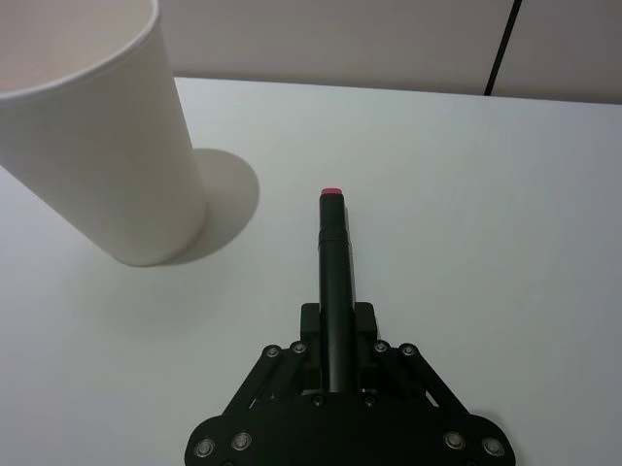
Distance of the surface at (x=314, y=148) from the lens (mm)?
253 mm.
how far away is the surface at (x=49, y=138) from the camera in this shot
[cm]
12 cm.
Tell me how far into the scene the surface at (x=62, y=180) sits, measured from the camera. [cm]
14 cm.
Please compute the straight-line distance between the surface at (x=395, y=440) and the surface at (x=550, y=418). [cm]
9 cm.
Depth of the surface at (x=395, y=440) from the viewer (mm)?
104 mm.
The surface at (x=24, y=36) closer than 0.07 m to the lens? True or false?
False.
